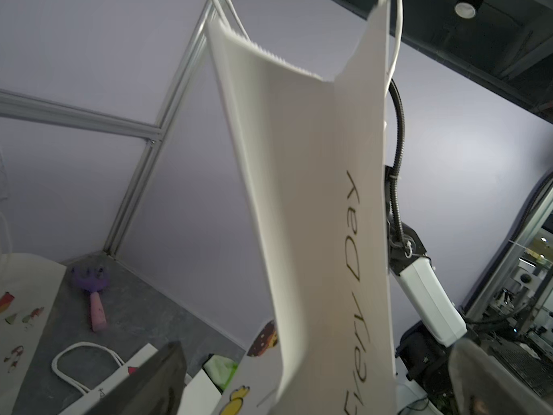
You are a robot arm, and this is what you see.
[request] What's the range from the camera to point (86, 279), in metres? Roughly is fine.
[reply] 0.76 metres
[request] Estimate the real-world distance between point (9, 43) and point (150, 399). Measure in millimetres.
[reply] 635 millimetres
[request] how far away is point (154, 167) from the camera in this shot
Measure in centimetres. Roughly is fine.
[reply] 89 centimetres
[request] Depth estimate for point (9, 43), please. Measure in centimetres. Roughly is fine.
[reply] 49 centimetres
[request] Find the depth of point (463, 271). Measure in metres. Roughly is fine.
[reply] 0.68 metres
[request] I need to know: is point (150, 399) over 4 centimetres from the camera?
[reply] yes
